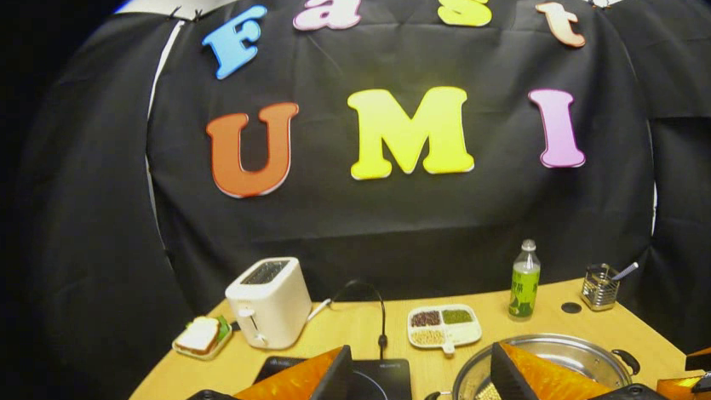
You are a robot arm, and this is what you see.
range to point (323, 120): 71 centimetres
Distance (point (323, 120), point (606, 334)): 88 centimetres
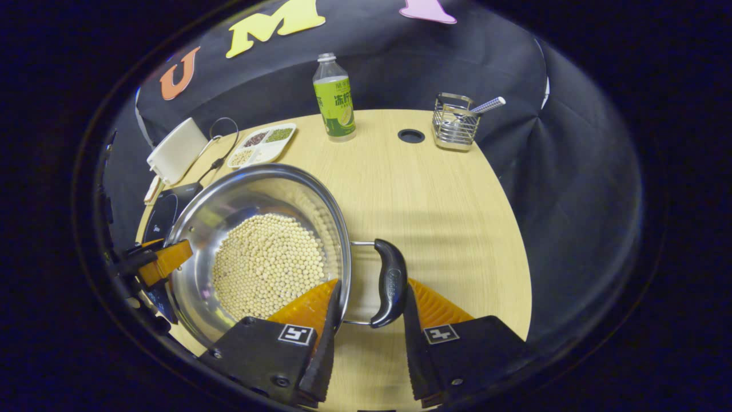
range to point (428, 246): 21 centimetres
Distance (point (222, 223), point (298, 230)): 14 centimetres
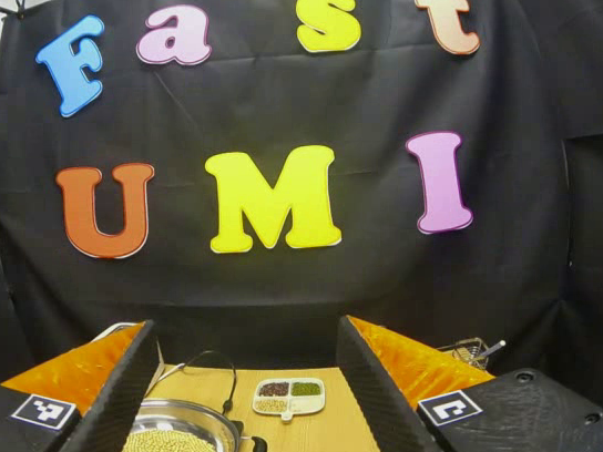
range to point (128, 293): 88 centimetres
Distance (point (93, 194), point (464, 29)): 117 centimetres
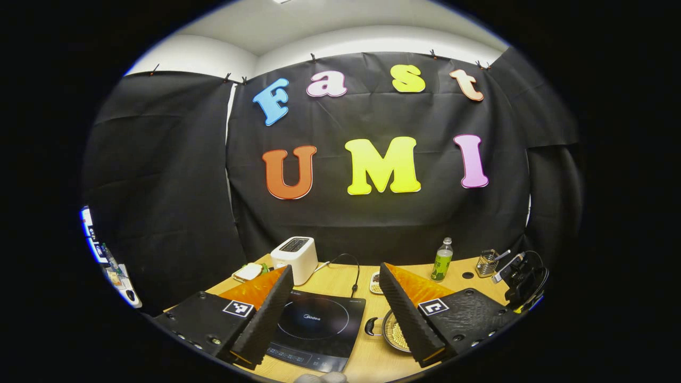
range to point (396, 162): 69 centimetres
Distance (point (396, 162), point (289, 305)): 73 centimetres
